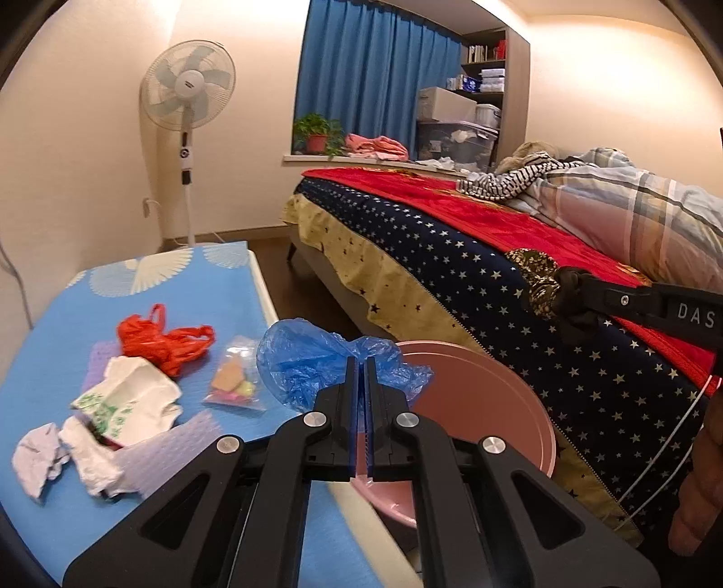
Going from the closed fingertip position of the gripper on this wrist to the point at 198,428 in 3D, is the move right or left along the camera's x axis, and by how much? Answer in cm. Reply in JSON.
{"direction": "left", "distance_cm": 11.4}

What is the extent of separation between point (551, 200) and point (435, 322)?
502mm

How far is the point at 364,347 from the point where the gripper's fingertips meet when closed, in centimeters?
1.3

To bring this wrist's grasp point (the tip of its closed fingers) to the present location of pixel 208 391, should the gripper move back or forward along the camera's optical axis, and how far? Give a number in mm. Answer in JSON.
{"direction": "forward", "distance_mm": 105}

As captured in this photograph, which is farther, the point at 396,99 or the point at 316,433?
the point at 396,99

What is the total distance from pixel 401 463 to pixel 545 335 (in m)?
0.285

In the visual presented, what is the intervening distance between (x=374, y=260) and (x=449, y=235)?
0.194 meters

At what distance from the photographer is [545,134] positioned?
6.260ft

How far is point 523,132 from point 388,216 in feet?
8.529

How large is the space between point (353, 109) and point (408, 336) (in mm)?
2192

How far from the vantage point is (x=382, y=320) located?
54.6 cm

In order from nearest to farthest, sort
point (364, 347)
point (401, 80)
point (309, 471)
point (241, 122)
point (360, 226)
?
point (309, 471)
point (364, 347)
point (360, 226)
point (241, 122)
point (401, 80)

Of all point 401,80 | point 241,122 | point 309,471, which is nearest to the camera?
point 309,471

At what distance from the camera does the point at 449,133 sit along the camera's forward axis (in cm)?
198.6

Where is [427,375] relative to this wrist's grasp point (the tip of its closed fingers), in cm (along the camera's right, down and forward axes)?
(3.5, 0.8, 1.1)

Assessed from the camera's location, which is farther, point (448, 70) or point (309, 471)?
point (448, 70)

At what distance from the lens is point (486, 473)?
0.184ft

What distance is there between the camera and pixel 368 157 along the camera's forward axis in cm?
162.9

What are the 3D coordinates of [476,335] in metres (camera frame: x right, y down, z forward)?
(0.158, 0.056, 0.360)

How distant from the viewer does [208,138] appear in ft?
3.714

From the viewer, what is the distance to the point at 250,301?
373 mm

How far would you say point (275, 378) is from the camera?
12.8 centimetres

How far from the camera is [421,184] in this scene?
85.9 centimetres

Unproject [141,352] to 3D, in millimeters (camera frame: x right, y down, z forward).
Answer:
(-227, 58, 217)

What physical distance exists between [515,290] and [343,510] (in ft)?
0.963

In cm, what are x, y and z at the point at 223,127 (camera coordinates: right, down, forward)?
(-73.2, -88.9, 114.4)

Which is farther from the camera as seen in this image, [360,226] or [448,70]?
[448,70]
